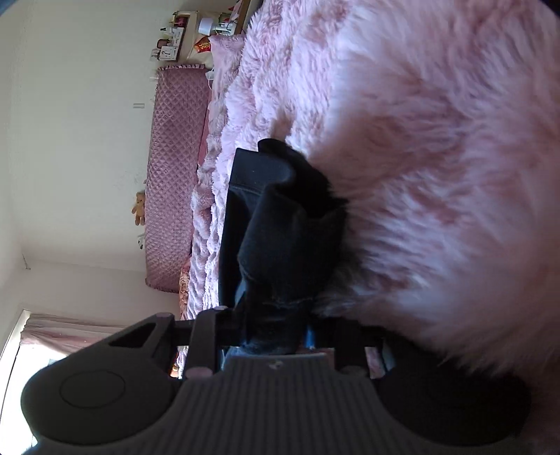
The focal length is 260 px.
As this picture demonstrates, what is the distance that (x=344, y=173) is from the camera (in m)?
0.099

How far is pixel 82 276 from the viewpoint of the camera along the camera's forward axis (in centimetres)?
219.5

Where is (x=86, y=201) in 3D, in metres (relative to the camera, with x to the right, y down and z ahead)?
(-1.827, -0.322, 2.040)

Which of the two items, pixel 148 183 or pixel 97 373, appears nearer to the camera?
pixel 97 373

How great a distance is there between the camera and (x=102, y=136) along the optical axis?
1.819 m

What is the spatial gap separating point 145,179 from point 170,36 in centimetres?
126.9

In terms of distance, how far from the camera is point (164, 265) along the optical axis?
89.45 inches

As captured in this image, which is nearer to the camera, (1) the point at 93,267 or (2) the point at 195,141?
(2) the point at 195,141

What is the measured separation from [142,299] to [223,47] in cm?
227.4

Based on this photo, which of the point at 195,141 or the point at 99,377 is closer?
the point at 99,377

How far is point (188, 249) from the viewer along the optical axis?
217.9 cm

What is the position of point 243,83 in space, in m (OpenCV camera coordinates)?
(-0.042, -0.196, 0.299)

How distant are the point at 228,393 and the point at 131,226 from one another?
8.701 ft

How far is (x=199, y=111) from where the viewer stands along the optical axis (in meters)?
1.712

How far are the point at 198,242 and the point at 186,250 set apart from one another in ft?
4.406

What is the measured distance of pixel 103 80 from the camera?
1.571 meters

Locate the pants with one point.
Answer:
[280,238]

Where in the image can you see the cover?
[438,175]

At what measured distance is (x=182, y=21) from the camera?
1.394m
